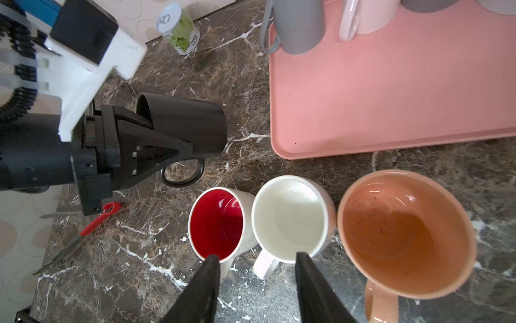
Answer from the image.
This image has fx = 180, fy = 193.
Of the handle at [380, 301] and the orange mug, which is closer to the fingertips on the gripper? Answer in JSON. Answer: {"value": "handle"}
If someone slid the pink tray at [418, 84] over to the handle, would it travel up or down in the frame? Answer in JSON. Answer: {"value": "down"}
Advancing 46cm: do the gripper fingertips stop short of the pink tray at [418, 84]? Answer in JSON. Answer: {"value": false}
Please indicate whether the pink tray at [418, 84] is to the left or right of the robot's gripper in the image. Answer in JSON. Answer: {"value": "right"}
